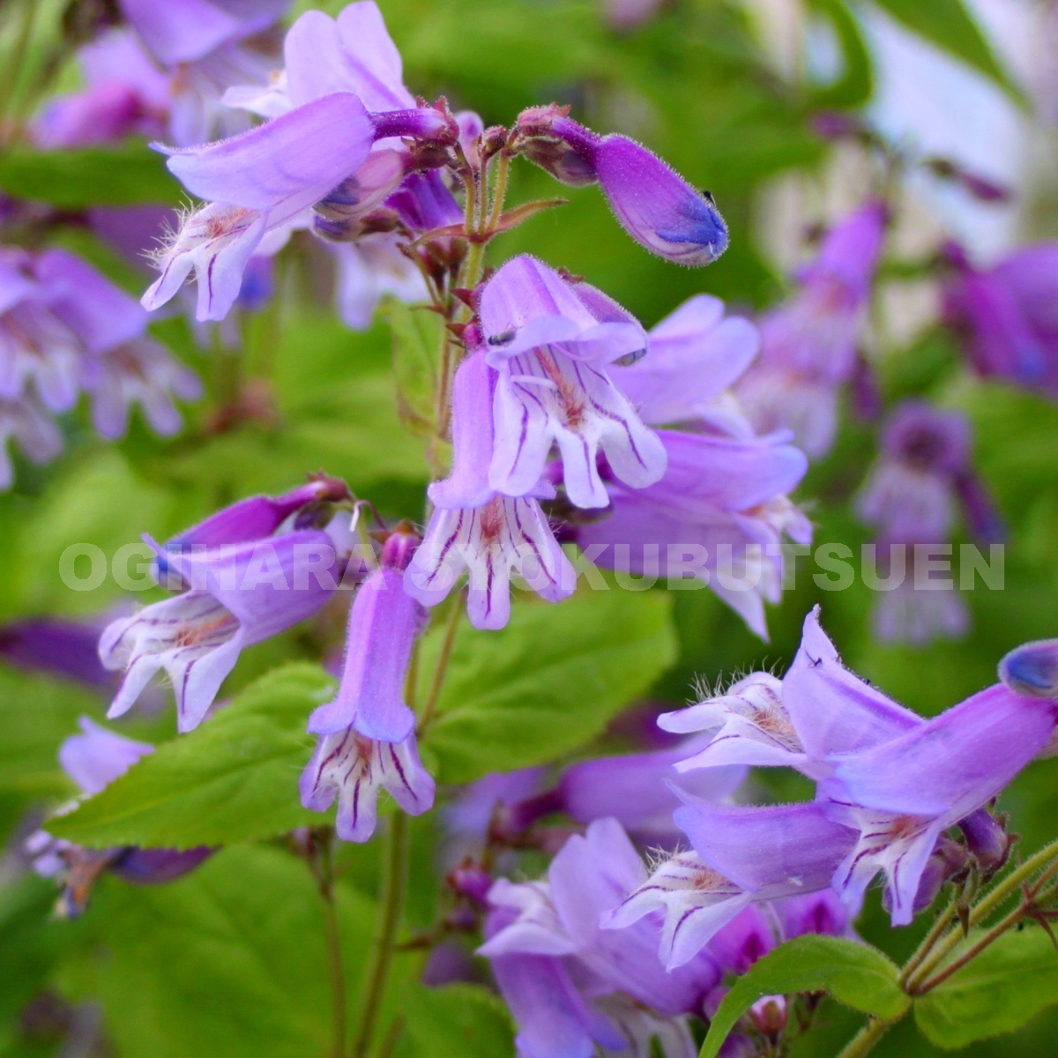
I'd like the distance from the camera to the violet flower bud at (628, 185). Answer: 17.6 cm
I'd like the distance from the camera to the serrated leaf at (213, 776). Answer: 19.0 cm
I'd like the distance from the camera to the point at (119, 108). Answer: 27.8 cm
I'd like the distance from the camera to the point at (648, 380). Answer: 19.4 cm
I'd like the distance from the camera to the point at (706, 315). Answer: 20.1 cm
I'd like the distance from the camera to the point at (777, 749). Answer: 16.4 cm
